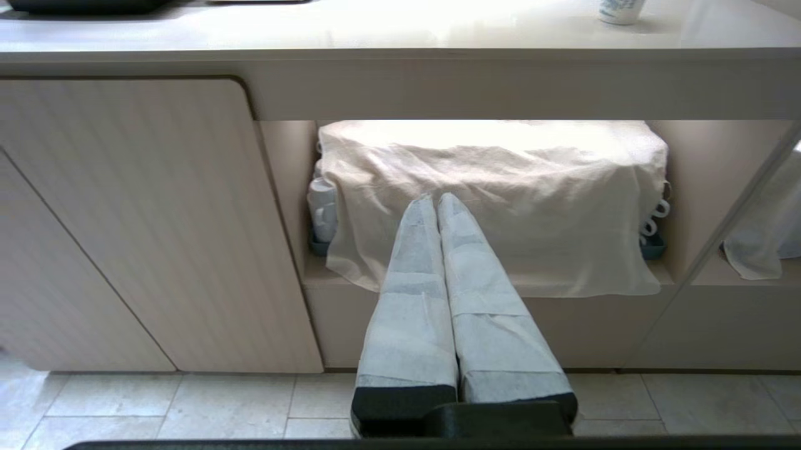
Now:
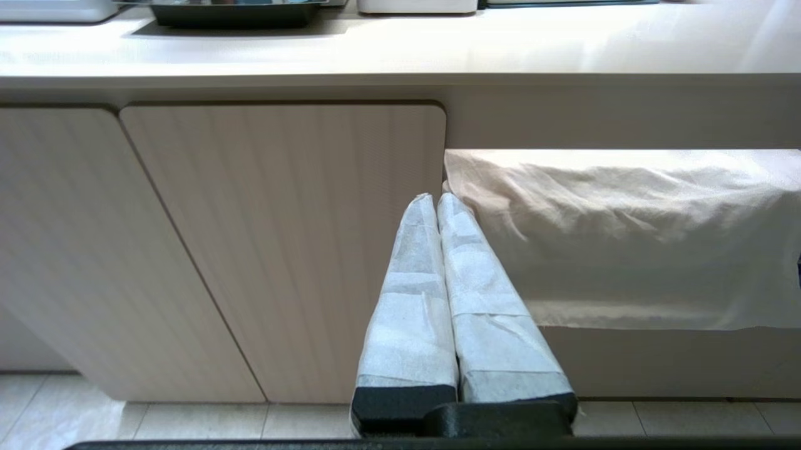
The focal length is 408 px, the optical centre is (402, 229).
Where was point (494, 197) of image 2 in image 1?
[359, 173]
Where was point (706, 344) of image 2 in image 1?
[570, 313]
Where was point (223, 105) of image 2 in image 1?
[46, 80]
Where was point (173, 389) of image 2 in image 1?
[88, 359]
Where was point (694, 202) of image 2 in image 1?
[543, 177]
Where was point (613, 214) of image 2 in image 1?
[467, 187]
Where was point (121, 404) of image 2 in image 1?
[44, 374]
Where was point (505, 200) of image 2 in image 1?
[369, 175]
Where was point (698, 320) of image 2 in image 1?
[551, 288]
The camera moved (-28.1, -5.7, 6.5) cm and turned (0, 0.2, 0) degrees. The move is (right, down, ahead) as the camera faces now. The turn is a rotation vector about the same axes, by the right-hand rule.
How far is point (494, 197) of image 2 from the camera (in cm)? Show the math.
Same point in image 1: (359, 173)
Lens distortion: small
Corrected for the turn = (359, 173) rotated by (0, -0.2, 0) degrees = (358, 173)
Shift in x = 358 - 494 = -136 px
Pixels from centre = 358 - 402 = -44 px
Depth = (focal length · move right - pixels from centre · move ahead) / shift = (408 · (-28.1) - (-44) · 6.5) / (-136) = (-11464.8 - (-286)) / (-136) = -11178.8 / (-136) = 82.2 cm
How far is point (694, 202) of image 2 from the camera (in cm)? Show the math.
Same point in image 1: (543, 177)
Lens distortion: small
Corrected for the turn = (543, 177) rotated by (0, -0.2, 0) degrees = (541, 177)
Shift in x = 541 - 694 = -153 px
Pixels from centre = 541 - 402 = 139 px
Depth = (focal length · move right - pixels from centre · move ahead) / shift = (408 · (-28.1) - 139 · 6.5) / (-153) = (-11464.8 - 903.5) / (-153) = -12368.3 / (-153) = 80.8 cm
